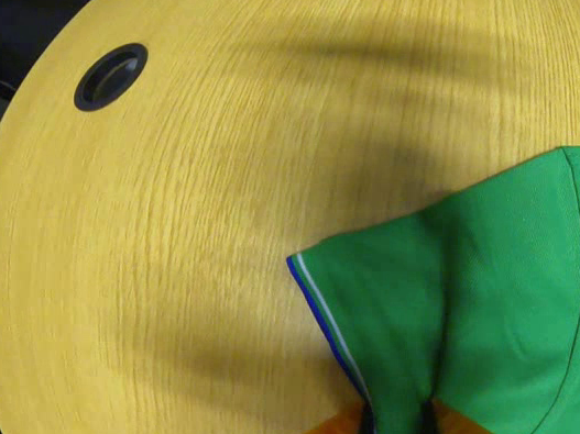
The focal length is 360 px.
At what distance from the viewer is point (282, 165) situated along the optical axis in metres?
0.171

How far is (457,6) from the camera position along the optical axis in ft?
0.551

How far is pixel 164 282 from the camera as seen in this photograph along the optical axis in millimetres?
173

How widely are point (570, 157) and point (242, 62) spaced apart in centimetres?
19.4

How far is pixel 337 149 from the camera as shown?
0.166m

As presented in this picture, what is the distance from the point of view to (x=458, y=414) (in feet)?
0.337

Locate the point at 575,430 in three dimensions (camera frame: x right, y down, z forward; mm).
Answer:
(138, 124, 103)

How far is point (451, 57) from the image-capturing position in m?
0.163

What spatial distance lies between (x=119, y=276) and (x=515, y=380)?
21.5 centimetres

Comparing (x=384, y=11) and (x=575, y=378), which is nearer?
(x=575, y=378)

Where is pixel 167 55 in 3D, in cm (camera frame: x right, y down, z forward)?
(-9.4, -12.6, 21.0)

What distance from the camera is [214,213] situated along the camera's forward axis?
0.174m

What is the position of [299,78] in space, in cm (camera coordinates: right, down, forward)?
(0.0, -8.5, 17.9)

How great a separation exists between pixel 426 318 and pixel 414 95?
0.411 ft

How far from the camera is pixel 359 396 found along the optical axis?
5.53 inches

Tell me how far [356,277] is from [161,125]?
148 millimetres

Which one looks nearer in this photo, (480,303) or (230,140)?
(480,303)

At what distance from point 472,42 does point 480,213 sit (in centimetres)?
12.0

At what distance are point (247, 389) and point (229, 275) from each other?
2.52 inches

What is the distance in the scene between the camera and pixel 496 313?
129 millimetres
